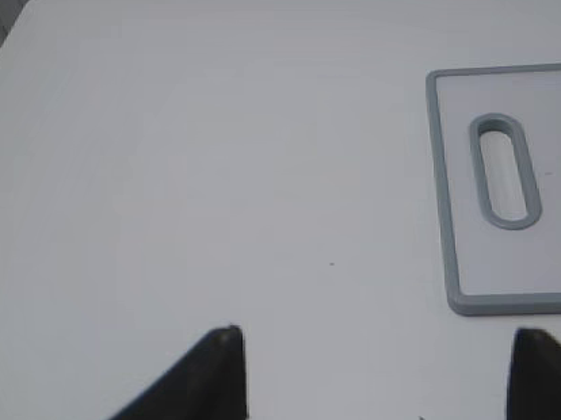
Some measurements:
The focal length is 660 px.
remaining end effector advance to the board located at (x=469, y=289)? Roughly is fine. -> 260 mm.
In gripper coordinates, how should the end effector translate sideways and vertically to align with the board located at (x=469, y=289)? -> Right by 61 mm and down by 121 mm.
